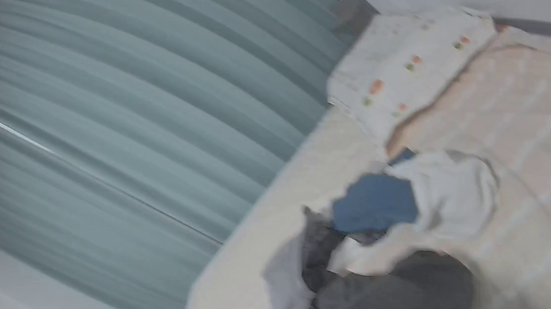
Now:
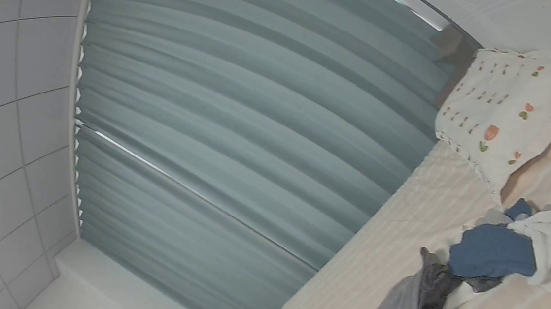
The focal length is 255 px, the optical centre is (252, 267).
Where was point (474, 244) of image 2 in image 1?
[355, 196]
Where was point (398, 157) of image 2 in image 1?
[294, 125]
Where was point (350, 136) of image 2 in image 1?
[246, 105]
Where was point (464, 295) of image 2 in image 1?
[351, 251]
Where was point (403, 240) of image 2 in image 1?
[295, 205]
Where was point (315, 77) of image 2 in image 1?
[210, 46]
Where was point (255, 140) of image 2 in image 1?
[149, 114]
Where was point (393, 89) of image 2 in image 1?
[290, 57]
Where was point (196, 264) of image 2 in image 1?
[100, 252]
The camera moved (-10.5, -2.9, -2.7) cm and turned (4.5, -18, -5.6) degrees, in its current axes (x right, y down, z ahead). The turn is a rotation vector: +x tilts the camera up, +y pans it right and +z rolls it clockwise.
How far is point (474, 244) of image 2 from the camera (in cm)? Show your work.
Match in image 1: (355, 196)
Lens distortion: too large to triangulate
Depth: about 40.5 cm
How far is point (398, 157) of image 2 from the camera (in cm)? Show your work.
Match in image 1: (294, 125)
Lens distortion: too large to triangulate
Depth: about 128.7 cm
